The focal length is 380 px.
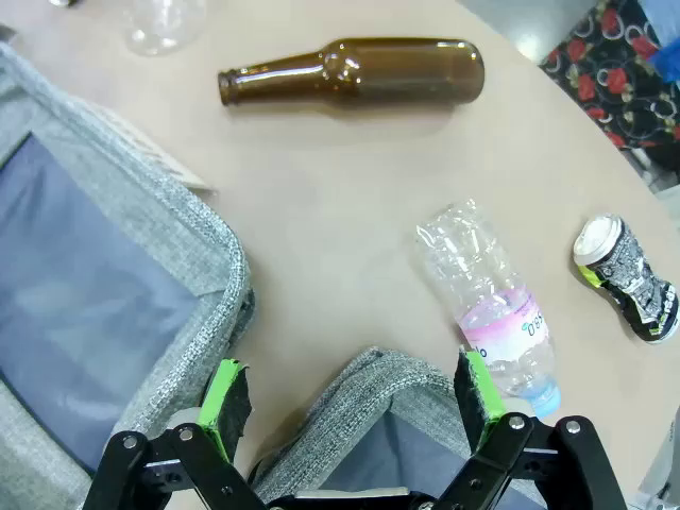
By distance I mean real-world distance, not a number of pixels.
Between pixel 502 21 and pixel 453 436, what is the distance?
1.359m

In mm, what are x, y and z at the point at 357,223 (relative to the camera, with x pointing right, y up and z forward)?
(12, 28, 273)

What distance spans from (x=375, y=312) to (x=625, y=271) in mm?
214

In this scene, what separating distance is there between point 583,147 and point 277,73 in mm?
297

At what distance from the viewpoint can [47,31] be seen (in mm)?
253

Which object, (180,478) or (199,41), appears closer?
(180,478)

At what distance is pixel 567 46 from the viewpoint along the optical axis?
2.097 ft

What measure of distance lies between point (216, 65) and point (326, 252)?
17.7 centimetres

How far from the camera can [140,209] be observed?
23.8cm

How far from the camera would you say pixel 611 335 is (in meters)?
0.297

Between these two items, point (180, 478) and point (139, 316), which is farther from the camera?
point (139, 316)

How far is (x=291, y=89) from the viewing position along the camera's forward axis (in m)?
0.248

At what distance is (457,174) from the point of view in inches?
11.44

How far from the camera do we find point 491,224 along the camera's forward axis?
29.1 centimetres

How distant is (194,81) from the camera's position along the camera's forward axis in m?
0.269

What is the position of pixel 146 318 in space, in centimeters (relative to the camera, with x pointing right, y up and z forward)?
(-13.2, -3.8, 23.7)

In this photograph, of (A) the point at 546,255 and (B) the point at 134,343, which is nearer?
(B) the point at 134,343
